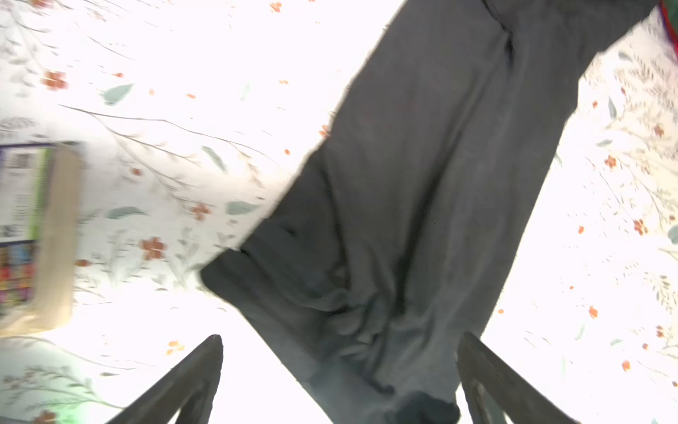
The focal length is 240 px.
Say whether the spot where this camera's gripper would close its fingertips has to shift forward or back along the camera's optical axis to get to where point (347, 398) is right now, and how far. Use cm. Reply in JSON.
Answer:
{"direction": "forward", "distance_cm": 5.8}

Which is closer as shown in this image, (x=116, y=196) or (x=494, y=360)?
(x=494, y=360)

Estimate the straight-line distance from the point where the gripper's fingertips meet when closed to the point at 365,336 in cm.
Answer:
9.9

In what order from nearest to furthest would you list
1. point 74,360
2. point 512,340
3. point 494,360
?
point 494,360 < point 74,360 < point 512,340

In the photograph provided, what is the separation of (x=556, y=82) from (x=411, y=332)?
304mm

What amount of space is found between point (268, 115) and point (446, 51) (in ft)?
0.647

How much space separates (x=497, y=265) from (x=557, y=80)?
0.706 ft

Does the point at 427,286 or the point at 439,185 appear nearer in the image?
the point at 427,286

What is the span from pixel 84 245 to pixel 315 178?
0.193m

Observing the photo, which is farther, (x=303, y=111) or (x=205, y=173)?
(x=303, y=111)

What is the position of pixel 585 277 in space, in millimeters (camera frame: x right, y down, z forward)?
(261, 65, 251)

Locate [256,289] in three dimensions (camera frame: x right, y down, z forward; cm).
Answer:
(-6.2, 5.5, 18.0)

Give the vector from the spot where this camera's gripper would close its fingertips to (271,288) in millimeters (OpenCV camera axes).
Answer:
(-51, 4, 87)

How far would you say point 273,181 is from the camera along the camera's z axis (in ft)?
0.724

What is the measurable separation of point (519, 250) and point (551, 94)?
16.8cm

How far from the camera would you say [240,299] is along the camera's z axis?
0.181m

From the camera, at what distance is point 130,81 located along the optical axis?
0.707 feet

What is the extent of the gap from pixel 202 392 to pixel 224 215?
0.150 metres

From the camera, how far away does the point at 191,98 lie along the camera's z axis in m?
0.221

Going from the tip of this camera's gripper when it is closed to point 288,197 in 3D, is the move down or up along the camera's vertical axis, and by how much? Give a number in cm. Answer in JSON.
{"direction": "up", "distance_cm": 6.3}

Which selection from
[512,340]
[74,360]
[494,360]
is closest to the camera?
[494,360]

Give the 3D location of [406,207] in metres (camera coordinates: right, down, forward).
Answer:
(0.063, -0.004, 0.223)

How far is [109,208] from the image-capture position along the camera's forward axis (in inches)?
7.79

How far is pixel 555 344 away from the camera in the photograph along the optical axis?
9.28 inches

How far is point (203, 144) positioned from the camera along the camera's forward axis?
21.7 cm

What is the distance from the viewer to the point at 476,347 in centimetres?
8.3

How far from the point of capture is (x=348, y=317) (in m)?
0.187
